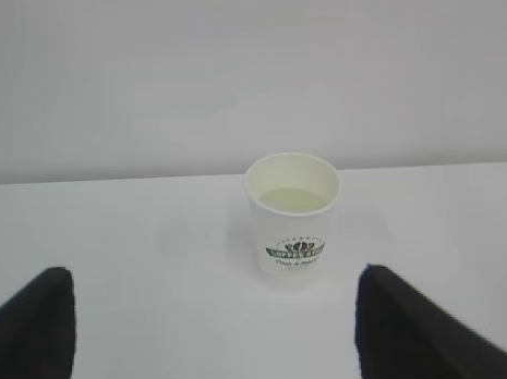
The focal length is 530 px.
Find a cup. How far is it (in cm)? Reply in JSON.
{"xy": [292, 217], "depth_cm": 41.3}
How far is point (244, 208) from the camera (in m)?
0.599
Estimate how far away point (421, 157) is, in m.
0.649
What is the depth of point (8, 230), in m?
0.600
